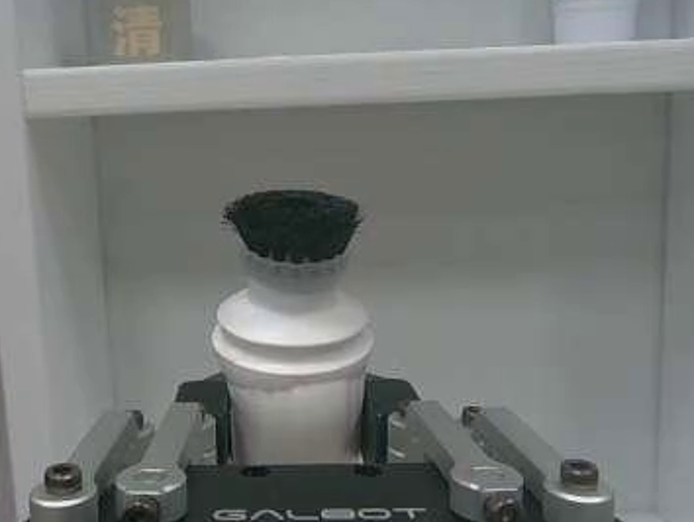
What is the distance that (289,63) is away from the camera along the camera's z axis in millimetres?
260

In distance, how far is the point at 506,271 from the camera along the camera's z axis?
37.8 centimetres

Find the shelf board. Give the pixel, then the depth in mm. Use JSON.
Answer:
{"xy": [410, 75], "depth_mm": 264}

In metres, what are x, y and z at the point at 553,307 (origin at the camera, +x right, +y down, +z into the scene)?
(0.097, 0.021, 0.383)

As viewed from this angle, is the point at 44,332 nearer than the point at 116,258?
Yes

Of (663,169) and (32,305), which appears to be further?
(663,169)

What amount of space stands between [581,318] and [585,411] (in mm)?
47

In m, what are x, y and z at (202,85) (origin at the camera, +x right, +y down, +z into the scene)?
(-0.050, -0.061, 0.260)

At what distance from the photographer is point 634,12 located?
1.067 feet

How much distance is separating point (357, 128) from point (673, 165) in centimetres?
14.3

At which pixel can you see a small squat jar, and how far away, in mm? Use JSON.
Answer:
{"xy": [140, 6], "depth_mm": 288}

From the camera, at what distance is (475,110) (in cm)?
36.2

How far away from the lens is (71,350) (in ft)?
1.010

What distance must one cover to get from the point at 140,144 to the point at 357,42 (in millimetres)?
111

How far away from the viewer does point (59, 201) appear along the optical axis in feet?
0.971

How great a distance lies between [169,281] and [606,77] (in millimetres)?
212

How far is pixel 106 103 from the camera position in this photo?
259mm

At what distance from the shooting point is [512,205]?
0.372 meters

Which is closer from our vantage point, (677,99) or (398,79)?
(398,79)

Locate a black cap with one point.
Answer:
[293,224]
